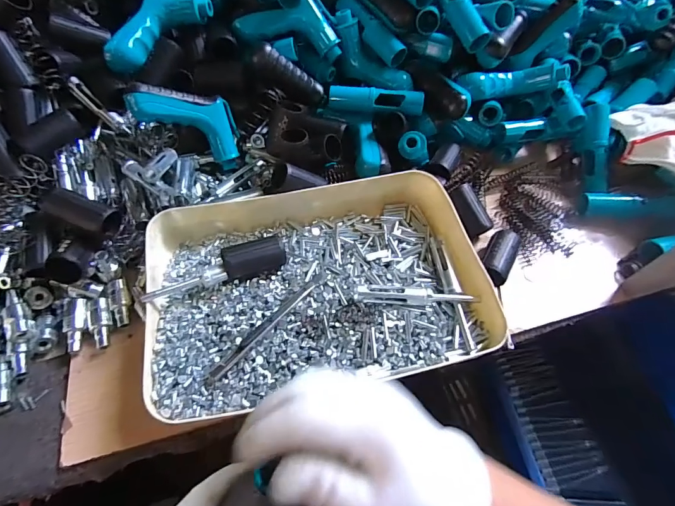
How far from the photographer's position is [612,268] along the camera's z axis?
1.532 ft

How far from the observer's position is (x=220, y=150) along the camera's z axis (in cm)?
46.9

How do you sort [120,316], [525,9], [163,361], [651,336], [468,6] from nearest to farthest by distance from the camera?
[163,361]
[120,316]
[468,6]
[525,9]
[651,336]

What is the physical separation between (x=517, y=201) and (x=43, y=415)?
0.567 meters

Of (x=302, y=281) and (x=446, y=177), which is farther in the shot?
(x=446, y=177)

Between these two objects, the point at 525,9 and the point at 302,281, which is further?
the point at 525,9

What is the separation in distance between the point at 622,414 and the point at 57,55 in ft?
3.852

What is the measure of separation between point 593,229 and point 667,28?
0.318 meters

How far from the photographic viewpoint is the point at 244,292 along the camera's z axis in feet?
1.234

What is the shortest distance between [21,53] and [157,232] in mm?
258

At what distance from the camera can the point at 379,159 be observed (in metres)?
0.451

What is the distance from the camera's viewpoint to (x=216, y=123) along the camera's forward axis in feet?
1.494

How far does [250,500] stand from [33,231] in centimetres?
32.5

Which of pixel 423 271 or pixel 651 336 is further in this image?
pixel 651 336

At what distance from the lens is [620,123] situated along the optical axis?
0.494 metres

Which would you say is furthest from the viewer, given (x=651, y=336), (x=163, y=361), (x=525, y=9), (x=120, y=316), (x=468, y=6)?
(x=651, y=336)

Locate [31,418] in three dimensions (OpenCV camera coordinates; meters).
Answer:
(-0.277, 0.150, 0.335)

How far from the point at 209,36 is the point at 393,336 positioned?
17.23 inches

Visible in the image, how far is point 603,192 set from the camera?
0.484m

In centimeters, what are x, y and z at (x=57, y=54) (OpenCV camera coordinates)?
(-32.0, -22.7, 41.3)

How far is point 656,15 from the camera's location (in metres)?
0.510

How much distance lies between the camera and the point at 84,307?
372mm

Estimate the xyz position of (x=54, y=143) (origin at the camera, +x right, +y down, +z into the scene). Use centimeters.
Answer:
(-32.4, -12.6, 41.6)
